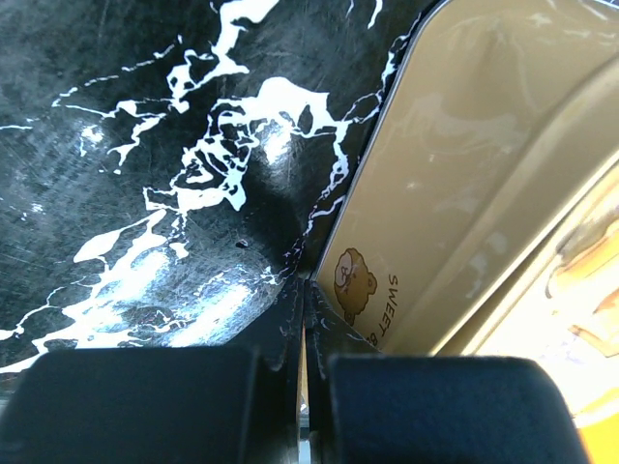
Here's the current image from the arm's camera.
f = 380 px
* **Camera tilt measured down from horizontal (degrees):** 40 deg
